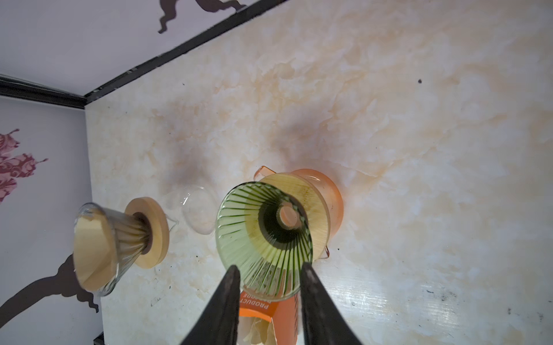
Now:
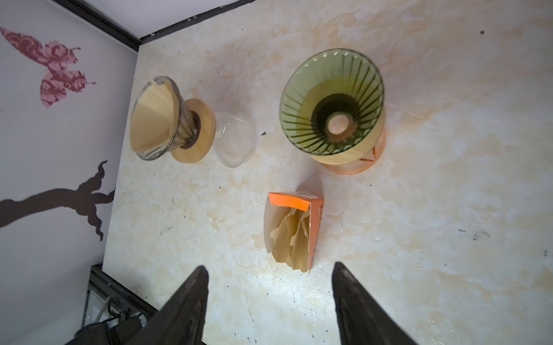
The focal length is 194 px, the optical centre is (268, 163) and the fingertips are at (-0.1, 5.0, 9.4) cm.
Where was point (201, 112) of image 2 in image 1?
[146, 212]
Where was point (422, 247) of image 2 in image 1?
[396, 310]
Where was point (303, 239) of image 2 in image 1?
[274, 344]
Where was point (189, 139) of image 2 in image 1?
[146, 237]
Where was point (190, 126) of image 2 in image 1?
[138, 227]
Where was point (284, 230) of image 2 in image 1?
[255, 334]
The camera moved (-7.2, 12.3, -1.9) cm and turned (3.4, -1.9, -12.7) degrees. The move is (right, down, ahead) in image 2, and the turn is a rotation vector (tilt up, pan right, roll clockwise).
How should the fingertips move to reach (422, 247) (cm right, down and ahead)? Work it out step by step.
In image 1: (396, 310)
Lens distortion: small
With the camera's turn undone = (396, 310) rotated by (-3.4, 1.9, 12.7) degrees = (373, 360)
Parallax in y = 360 − 247 = 113 px
Pixels from centre = 360 − 163 = 197 px
Depth = (focal length × move down − pixels from centre × move ahead) / parallax = (194 × 12.3 − 197 × (-1.9)) / 113 = (2386.2 − (-374.3)) / 113 = 2760.5 / 113 = 24.4 cm
Right of the camera ≈ 19.5 cm
Down from the camera ≈ 10.0 cm
From the fingertips = (right, down, depth) − fingertips = (19.5, 10.0, 24.4) − (-0.1, 5.0, 9.4) = (19.6, 5.0, 15.0) cm
Between the fingers? no
